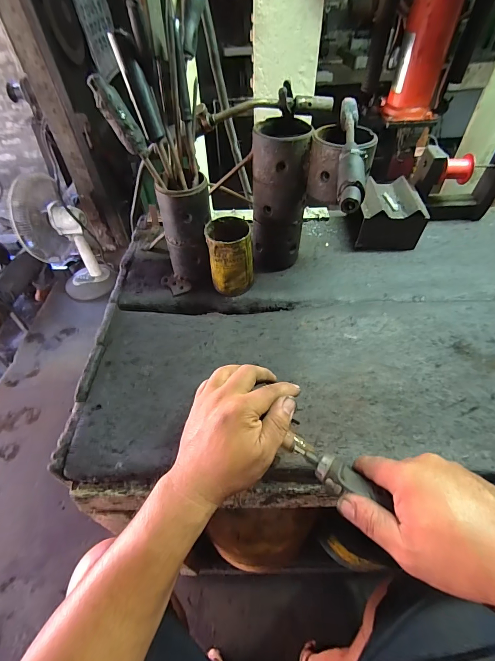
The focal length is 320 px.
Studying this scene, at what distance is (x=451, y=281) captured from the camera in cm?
58.9

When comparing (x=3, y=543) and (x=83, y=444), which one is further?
(x=3, y=543)

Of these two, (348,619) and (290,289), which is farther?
(348,619)

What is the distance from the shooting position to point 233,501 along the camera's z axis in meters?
0.428

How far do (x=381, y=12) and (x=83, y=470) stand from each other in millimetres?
1037

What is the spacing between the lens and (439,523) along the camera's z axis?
238 millimetres

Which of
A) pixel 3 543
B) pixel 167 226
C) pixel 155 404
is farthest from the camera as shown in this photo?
pixel 3 543

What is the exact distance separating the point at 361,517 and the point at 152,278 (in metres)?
0.506

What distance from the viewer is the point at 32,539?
1.051 metres

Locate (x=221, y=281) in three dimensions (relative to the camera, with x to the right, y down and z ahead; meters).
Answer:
(-0.045, -0.085, 0.561)

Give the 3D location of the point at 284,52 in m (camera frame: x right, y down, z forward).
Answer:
(0.073, -0.542, 0.631)

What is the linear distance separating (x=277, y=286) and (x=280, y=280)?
0.016 m

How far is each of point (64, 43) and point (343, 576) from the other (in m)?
2.344

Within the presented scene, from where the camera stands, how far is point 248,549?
652 millimetres

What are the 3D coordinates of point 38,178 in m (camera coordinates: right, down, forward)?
(-1.054, -0.763, 1.626)

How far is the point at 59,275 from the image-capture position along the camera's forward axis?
1.997 metres

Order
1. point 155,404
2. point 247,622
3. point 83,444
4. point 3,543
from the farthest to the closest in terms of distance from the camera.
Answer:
point 3,543 > point 247,622 > point 155,404 > point 83,444

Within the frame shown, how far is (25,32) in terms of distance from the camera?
135.3cm

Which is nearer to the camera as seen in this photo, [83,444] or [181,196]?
[83,444]

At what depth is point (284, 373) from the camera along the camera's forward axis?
49.4 centimetres

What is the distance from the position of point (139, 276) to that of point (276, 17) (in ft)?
1.750

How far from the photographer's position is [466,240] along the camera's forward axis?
2.197 feet

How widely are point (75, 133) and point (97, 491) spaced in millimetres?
1795
